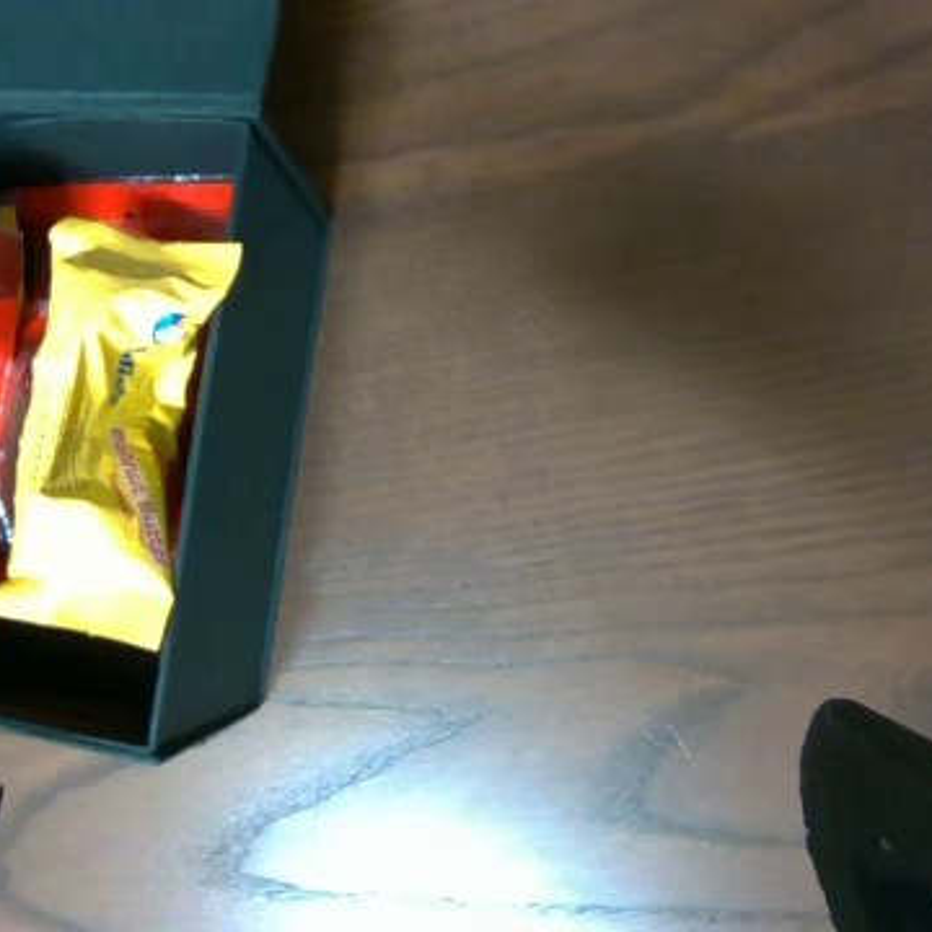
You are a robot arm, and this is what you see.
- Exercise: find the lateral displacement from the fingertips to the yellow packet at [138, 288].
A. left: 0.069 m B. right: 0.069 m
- A
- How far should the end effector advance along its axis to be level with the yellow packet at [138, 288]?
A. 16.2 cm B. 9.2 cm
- A
